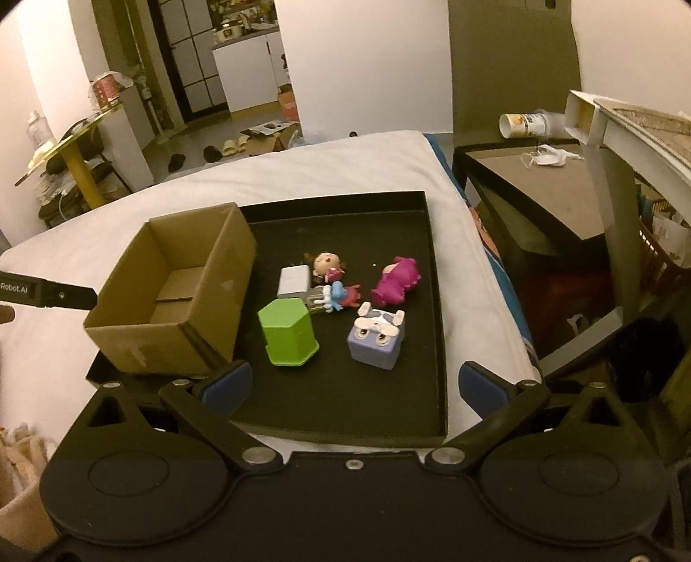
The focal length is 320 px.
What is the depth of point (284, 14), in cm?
105.4
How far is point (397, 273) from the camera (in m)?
0.344
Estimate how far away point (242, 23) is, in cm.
188.4
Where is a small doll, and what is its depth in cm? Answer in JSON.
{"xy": [326, 264], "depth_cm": 37.8}
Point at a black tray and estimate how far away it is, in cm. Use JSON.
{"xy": [337, 199], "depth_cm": 47.5}
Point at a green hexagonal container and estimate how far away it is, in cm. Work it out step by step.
Position in the image: (287, 333)
Edge pixels: (278, 297), (297, 366)
Size in pixels = √((297 − 278)² + (366 − 297)²) = 72 px
Physical size ≈ 7.0 cm
Depth = focal length × physical size ÷ size in pixels = 320 × 7.0 ÷ 72 = 31.1 cm
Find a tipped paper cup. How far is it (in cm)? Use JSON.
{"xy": [518, 123], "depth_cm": 60.6}
